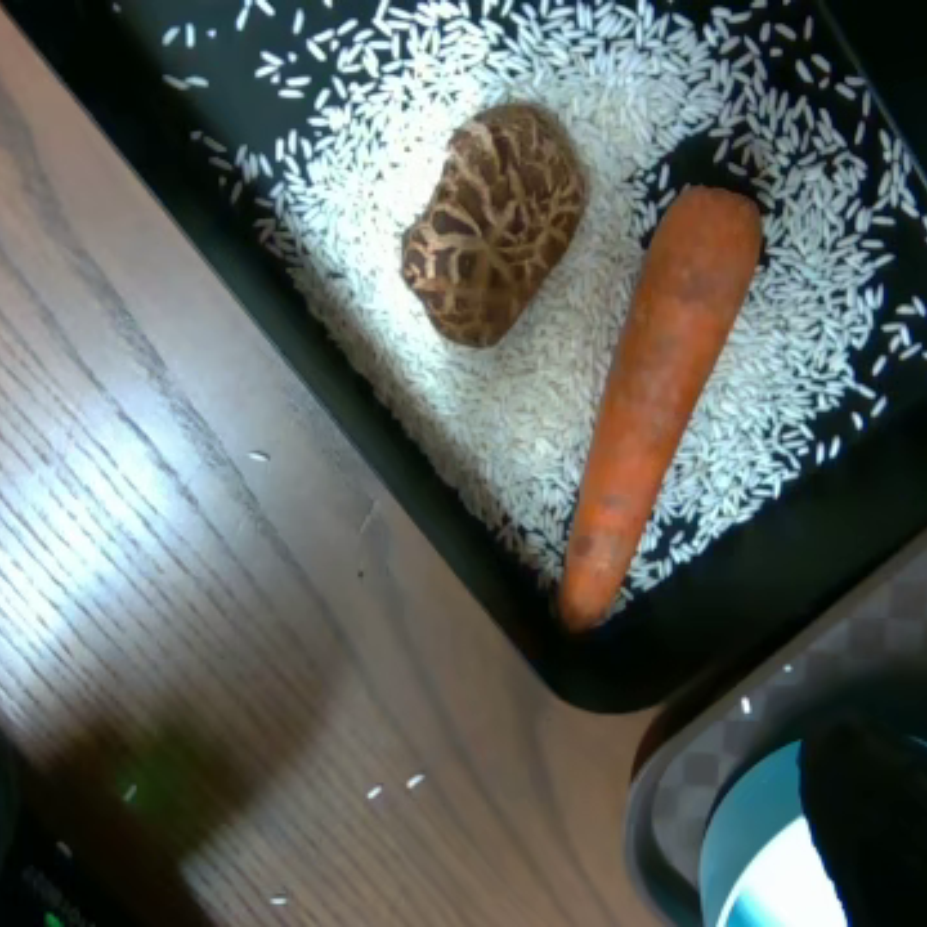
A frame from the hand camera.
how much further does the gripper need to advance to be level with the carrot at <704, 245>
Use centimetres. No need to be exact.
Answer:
15 cm.
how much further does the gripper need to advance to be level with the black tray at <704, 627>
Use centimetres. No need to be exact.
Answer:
14 cm.
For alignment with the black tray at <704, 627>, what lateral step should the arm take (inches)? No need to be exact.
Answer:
4 in to the right.
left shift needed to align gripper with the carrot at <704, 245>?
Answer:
No.
